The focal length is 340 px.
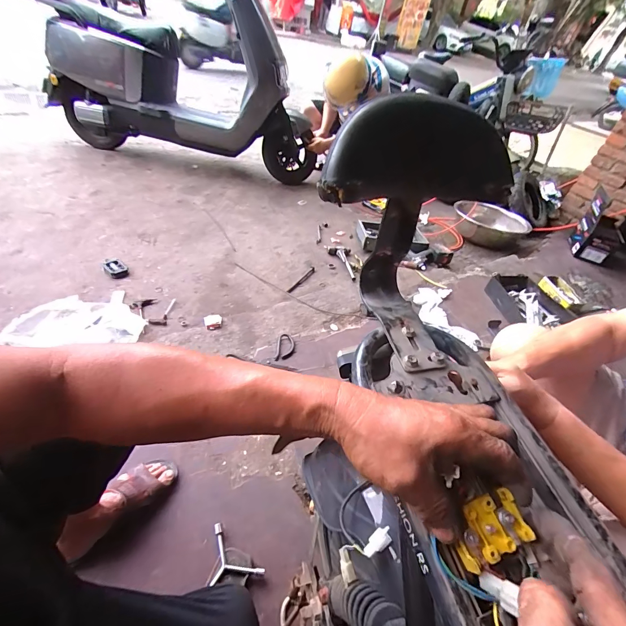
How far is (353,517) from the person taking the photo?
1.355 ft

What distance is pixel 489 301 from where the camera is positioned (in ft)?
4.411

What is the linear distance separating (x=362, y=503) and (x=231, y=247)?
1329mm

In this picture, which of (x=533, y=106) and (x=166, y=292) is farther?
(x=533, y=106)

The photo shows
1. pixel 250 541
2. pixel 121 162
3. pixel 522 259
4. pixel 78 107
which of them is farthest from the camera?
pixel 121 162

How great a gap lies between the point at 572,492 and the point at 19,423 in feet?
1.358

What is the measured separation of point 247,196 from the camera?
79.29 inches

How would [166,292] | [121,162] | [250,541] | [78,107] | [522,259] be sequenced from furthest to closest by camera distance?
[121,162] > [78,107] > [522,259] > [166,292] > [250,541]

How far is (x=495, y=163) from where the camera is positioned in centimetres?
34.0

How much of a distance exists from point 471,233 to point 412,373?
1.907m

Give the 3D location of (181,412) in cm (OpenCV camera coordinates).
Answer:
(-9.2, 6.9, 23.8)

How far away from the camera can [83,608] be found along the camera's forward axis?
0.363 m

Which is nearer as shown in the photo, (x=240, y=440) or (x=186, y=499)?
(x=186, y=499)

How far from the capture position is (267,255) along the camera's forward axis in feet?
5.180

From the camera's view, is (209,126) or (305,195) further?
(305,195)

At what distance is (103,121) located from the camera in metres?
1.931

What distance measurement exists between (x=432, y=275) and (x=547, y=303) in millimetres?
461

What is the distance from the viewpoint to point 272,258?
5.141 ft

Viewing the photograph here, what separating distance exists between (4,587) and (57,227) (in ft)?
4.998

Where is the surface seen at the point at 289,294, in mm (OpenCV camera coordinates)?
(-92, -75, 1348)

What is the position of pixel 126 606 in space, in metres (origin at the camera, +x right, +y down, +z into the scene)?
(-0.206, 0.325, 0.379)

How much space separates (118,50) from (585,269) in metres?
2.582

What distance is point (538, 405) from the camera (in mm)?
393
